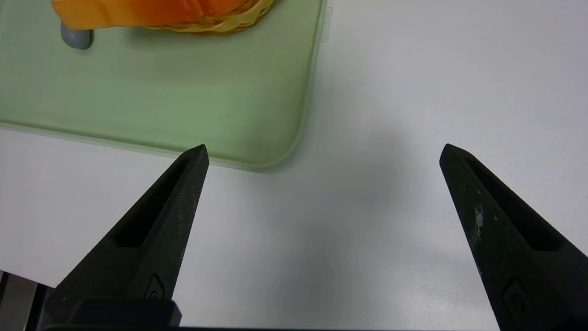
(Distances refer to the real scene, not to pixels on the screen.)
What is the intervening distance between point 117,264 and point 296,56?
0.21 metres

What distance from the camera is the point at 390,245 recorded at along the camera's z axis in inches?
8.38

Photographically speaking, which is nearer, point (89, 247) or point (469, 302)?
point (469, 302)

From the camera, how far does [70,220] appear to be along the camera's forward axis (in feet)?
0.95

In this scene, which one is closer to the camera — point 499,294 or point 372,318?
point 499,294

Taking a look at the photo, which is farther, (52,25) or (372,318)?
(52,25)

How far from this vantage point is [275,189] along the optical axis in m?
0.24

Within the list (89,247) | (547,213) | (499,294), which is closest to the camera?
(499,294)

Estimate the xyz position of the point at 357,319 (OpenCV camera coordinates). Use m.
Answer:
(0.045, 0.108, 0.212)

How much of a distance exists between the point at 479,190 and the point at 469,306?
14.8 centimetres

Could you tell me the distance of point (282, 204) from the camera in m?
0.24

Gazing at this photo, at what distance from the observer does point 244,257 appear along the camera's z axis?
0.24m

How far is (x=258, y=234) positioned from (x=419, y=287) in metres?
0.12

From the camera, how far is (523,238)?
7.9 cm

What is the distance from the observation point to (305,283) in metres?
0.23

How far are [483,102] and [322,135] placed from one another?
0.374 ft

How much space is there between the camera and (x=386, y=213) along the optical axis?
8.51 inches

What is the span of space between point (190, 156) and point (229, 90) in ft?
0.54

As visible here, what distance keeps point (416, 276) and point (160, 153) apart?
22.8 cm

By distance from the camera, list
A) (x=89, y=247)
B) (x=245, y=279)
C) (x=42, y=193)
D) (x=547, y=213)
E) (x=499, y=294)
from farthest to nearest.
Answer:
(x=42, y=193) > (x=89, y=247) > (x=245, y=279) > (x=547, y=213) > (x=499, y=294)

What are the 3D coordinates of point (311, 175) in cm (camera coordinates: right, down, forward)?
(1.4, 0.8, 23.4)

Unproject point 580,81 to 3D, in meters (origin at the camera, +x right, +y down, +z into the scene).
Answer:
(0.186, -0.055, 0.195)

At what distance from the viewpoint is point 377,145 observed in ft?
0.73
